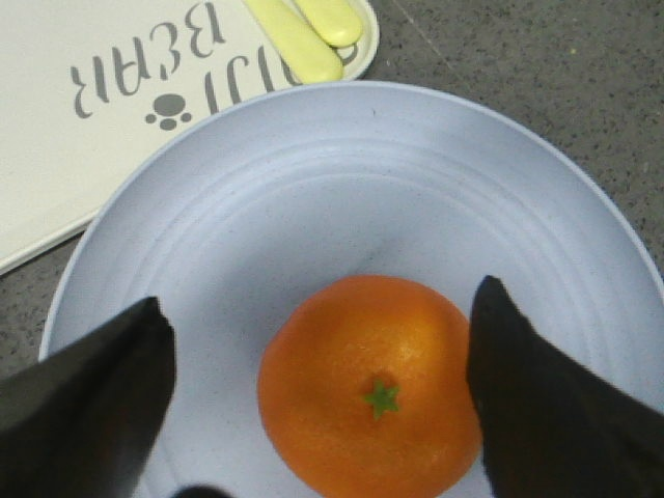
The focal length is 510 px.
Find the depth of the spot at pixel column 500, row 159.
211 mm
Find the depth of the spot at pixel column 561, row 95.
247 mm
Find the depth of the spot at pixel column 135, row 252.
203 mm
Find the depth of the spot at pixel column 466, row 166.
217 mm
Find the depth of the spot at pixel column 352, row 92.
212 mm
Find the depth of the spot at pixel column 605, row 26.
259 mm
